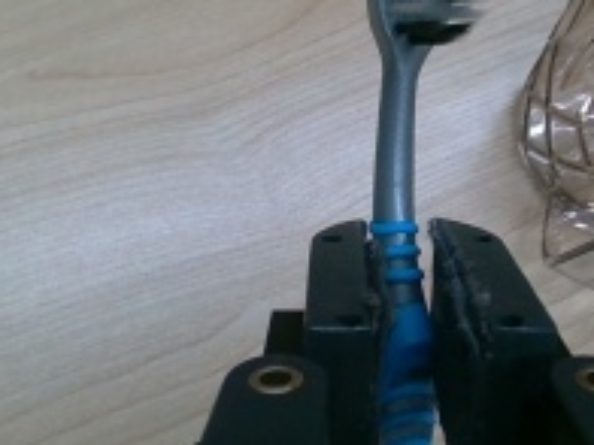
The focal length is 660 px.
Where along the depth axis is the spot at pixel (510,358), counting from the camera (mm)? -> 73
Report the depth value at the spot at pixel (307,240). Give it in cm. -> 19.5
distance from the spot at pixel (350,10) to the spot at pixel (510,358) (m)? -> 0.173
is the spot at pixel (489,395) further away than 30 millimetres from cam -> Yes.
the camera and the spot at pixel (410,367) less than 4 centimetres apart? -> No.
